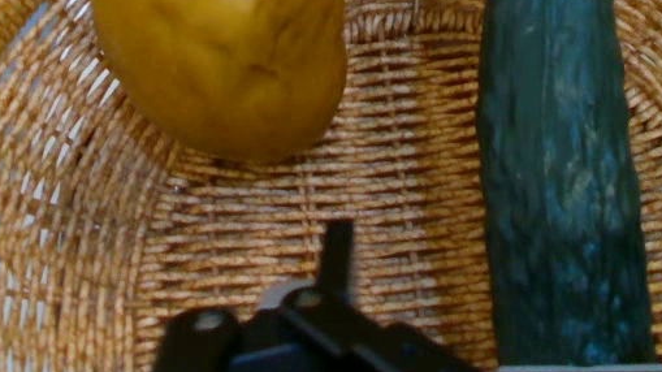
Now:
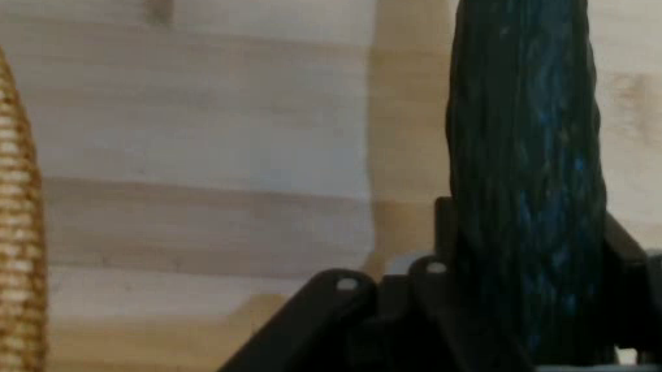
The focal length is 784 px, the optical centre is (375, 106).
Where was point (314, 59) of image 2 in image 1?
out of view
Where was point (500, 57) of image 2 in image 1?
moved
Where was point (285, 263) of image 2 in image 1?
out of view
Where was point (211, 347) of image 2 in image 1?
out of view
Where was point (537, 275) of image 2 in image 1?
moved
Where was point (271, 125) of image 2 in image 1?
out of view
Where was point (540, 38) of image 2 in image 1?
moved
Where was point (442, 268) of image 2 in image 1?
on the gripper
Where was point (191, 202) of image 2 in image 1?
out of view
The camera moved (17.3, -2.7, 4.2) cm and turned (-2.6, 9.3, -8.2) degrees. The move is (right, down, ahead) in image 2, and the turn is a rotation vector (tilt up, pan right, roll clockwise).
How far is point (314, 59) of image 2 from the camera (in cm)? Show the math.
Match in image 1: out of view, so can't triangulate
Estimated depth ≈ 24.2 cm
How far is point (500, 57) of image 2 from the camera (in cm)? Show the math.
Match in image 1: it moved, so can't triangulate
Estimated depth ≈ 15.3 cm
